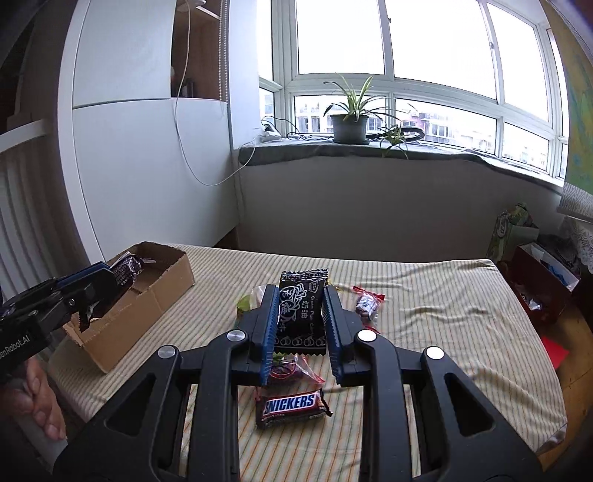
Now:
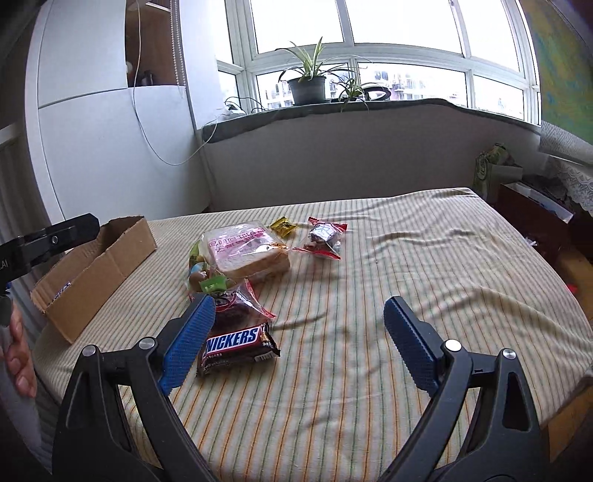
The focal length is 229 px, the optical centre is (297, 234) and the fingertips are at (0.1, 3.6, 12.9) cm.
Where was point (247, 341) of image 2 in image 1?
[306, 405]
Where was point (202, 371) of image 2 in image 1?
[263, 425]
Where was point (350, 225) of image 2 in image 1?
[386, 295]
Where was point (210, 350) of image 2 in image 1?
[273, 410]
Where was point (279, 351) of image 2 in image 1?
[331, 413]
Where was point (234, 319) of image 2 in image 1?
[289, 382]
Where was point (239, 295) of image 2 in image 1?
[298, 365]
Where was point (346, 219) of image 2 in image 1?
[383, 287]
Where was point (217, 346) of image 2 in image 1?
[280, 407]
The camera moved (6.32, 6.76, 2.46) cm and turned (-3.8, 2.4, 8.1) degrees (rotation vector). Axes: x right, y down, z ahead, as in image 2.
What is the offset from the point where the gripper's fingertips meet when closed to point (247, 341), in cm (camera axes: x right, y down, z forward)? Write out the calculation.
Match in image 1: (306, 405)
Lens distortion: too large to triangulate
Estimated depth ≈ 16.3 cm
Right of the camera ≈ -3.9 cm
Down from the camera ≈ 8.4 cm
Offset = (right, down, depth) - fingertips = (-3.9, 8.4, 16.3) - (0.1, 3.6, 12.9) = (-4.0, 4.8, 3.4) cm
If I closed now, would that point be between the fingertips? no
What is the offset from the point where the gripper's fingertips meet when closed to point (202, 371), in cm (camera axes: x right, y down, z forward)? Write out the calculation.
Match in image 1: (263, 425)
Lens distortion: too large to triangulate
Estimated depth ≈ 15.0 cm
Right of the camera ≈ -7.8 cm
Down from the camera ≈ 11.2 cm
Offset = (right, down, depth) - fingertips = (-7.8, 11.2, 15.0) - (0.1, 3.6, 12.9) = (-7.9, 7.6, 2.1) cm
If I closed now, would that point be between the fingertips? no
